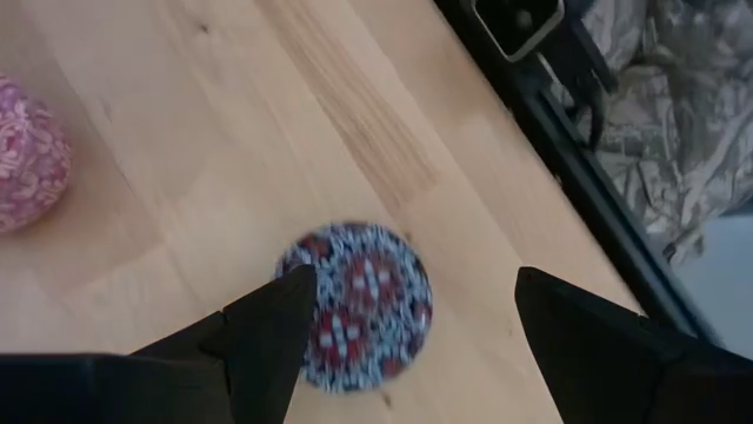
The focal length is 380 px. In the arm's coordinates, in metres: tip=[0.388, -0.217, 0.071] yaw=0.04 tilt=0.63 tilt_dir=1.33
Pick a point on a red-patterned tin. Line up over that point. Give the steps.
Red-patterned tin: pixel (358, 303)
Spot straight below the gripper: (391, 289)
Error right in the image ≈ -0.012 m
Error up in the image ≈ -0.006 m
Image right, in the arm's axes = (cos(yaw), sin(yaw)) = (cos(0.04), sin(0.04)) = (0.999, 0.040)
Image up, in the arm's axes = (-sin(yaw), cos(yaw)) = (-0.040, 0.999)
Move = error right * image right + error up * image up = -0.012 * (0.999, 0.040) + (-0.006) * (-0.040, 0.999) = (-0.012, -0.006) m
Target = tip + move = (0.388, -0.217) + (-0.012, -0.006) = (0.376, -0.223) m
Distance to move = sqrt((-0.012)^2 + (-0.006)^2) = 0.013 m
Lined up before moving (within 0.02 m)? 0.013 < 0.02, so yes
